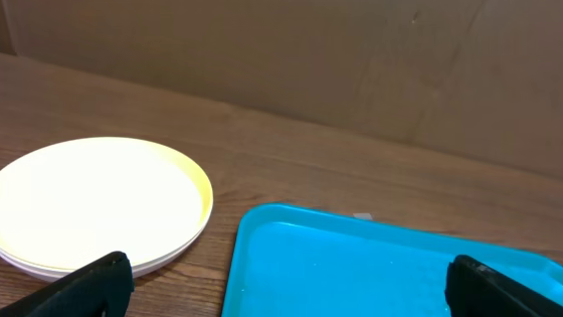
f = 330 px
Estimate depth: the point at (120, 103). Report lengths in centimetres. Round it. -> 51 centimetres
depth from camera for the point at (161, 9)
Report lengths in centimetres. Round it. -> 53 centimetres
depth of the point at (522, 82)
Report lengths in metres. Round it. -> 0.59 metres
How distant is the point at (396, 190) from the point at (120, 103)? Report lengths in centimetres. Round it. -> 45 centimetres
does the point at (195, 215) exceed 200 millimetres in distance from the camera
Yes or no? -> Yes
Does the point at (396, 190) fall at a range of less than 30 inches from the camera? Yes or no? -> Yes
